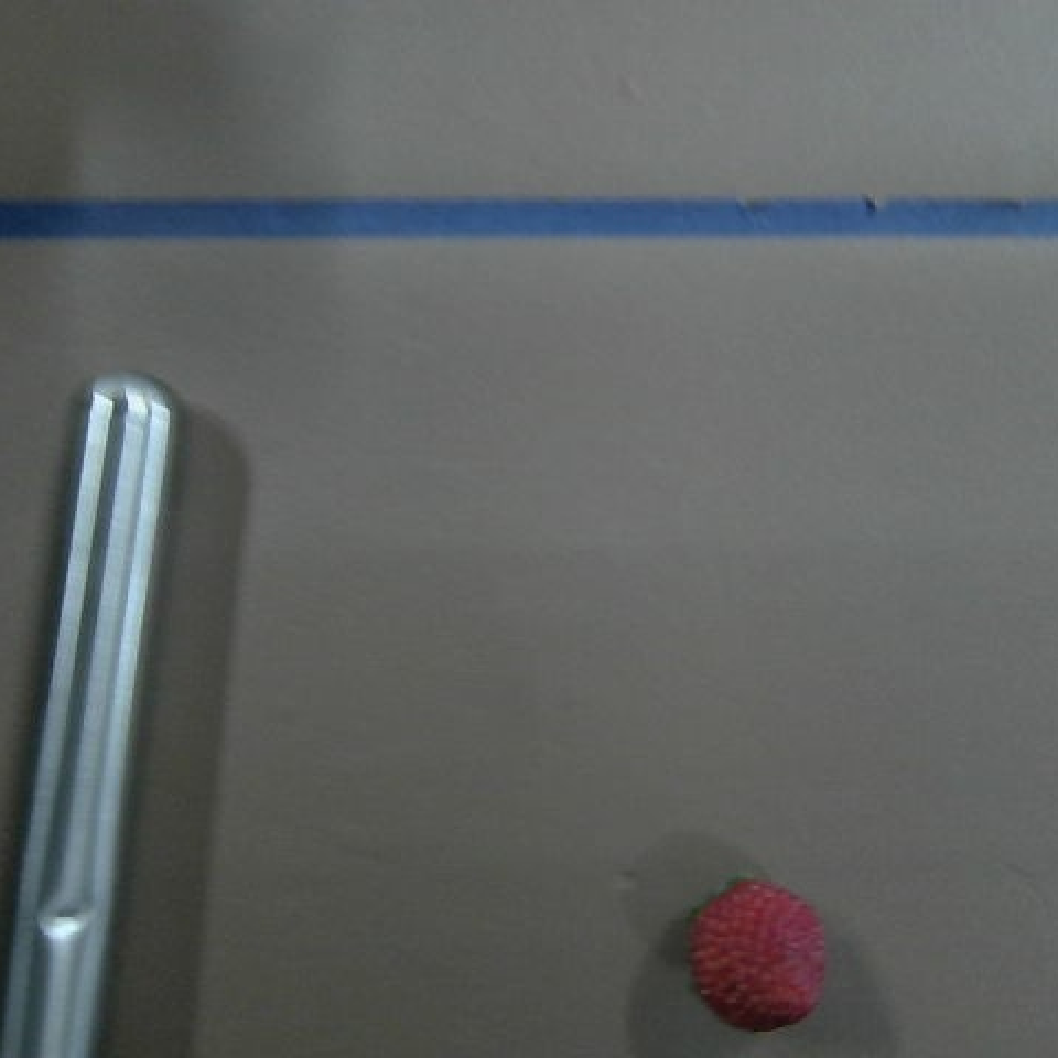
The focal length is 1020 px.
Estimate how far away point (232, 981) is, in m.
0.236
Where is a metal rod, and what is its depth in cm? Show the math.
Position in the image: (56, 970)
Edge pixels: (46, 713), (133, 725)
Size in the image = √((133 - 46)² + (725 - 713)²) = 88 px
Actual size ≈ 2.0 cm
Depth = focal length · actual size / size in the image = 1020 · 2.0 / 88 = 23.2 cm
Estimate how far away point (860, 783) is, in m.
0.243
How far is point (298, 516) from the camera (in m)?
0.243
